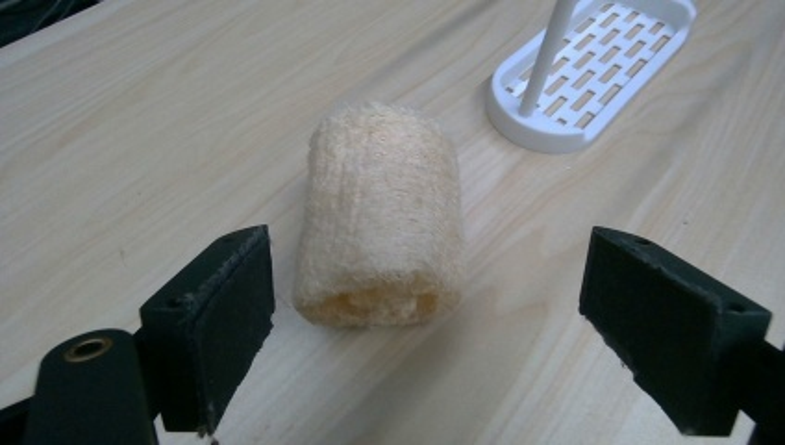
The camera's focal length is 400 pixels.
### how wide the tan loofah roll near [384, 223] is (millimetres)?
57 millimetres

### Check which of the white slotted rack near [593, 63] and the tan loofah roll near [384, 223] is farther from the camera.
the white slotted rack

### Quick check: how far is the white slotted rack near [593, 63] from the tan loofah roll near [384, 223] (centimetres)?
20 centimetres

